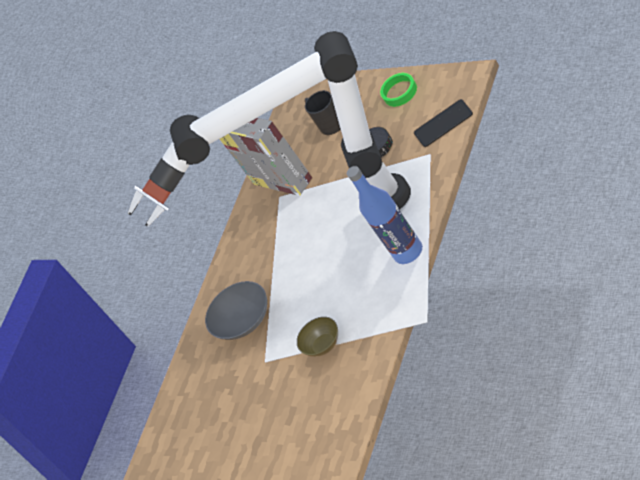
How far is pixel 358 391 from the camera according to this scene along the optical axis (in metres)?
4.173

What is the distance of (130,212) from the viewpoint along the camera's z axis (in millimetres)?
4351

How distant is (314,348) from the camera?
430.4 cm

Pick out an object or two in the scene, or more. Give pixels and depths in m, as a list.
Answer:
- phone (443,123): 4.563 m
- bottle (386,219): 4.229 m

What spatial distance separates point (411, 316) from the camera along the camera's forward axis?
4234mm

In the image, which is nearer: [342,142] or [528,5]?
[342,142]

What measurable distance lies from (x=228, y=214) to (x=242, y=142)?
1.522 meters

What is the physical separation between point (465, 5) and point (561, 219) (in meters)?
1.067

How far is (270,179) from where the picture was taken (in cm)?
466.0

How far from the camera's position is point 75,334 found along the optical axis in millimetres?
5633

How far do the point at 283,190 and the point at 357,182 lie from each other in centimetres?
53.6

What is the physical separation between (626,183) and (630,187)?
2.2 centimetres

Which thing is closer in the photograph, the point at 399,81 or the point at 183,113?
the point at 399,81

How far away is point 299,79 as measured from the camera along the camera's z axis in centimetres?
417.8

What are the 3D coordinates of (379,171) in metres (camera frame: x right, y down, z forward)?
(0.140, -0.161, 4.393)

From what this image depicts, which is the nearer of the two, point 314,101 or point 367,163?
point 367,163

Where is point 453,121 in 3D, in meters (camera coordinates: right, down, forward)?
(0.324, -0.288, 4.551)

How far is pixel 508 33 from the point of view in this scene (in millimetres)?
5993
